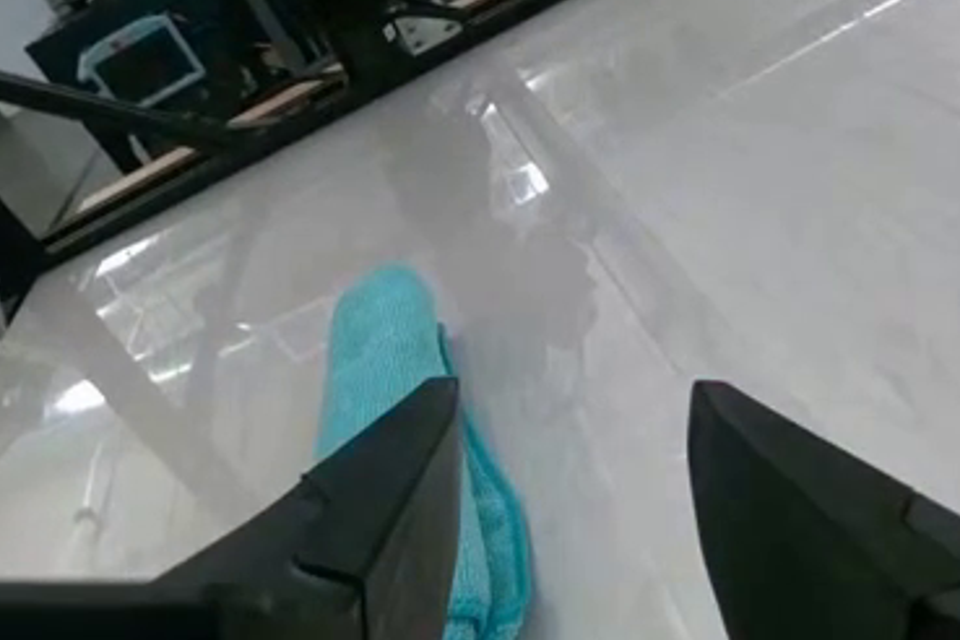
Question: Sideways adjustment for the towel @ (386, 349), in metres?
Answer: Left by 0.056 m

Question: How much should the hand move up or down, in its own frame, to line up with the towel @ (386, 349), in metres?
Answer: Down by 0.098 m

